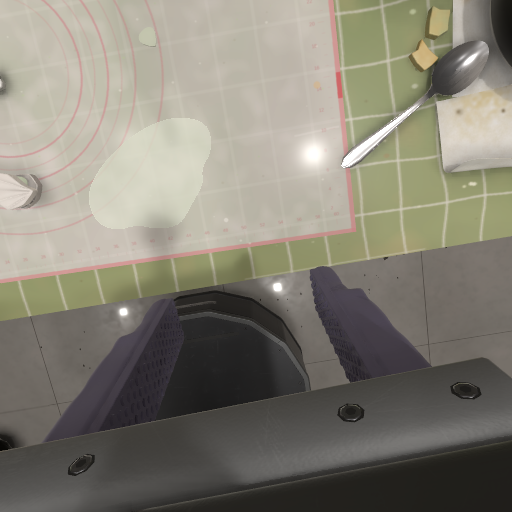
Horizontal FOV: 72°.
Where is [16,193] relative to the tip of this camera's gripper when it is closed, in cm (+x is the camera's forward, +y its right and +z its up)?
(16.0, -22.8, 8.6)

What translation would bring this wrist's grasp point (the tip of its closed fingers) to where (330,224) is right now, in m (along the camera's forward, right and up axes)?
(0.196, 0.085, 0.059)

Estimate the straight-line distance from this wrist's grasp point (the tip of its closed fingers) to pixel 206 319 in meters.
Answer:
0.765

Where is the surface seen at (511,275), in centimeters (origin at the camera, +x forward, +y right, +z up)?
(117.0, 84.6, -6.5)

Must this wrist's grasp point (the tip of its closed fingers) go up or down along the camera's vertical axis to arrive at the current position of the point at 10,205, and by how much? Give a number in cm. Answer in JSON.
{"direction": "up", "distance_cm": 7.5}

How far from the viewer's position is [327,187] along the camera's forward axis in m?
0.372

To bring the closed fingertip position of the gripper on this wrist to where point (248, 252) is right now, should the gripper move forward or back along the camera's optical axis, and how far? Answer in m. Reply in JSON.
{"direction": "forward", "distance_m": 0.201}

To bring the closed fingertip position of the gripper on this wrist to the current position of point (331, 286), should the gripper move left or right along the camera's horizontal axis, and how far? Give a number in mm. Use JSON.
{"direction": "right", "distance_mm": 37}

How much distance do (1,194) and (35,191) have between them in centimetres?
3.0

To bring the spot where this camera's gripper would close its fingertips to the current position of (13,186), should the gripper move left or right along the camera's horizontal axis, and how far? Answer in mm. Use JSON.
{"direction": "left", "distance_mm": 230}

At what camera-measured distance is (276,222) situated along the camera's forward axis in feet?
1.242

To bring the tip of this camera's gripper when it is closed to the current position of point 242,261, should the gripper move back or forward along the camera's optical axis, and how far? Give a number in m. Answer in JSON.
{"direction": "forward", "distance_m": 0.203}

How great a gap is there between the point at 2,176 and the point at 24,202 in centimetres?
3.1

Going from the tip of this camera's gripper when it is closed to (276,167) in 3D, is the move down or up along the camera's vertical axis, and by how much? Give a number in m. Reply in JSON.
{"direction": "up", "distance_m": 0.117}

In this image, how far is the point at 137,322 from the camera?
118.9 centimetres

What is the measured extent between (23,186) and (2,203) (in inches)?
1.09

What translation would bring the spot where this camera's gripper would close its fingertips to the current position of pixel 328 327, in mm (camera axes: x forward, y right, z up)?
(-32, 37, -6)

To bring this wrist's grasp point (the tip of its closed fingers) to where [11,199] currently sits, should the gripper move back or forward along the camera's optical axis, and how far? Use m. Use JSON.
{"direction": "forward", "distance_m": 0.161}

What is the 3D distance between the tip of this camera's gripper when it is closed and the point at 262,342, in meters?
0.783

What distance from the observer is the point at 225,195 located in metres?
0.373
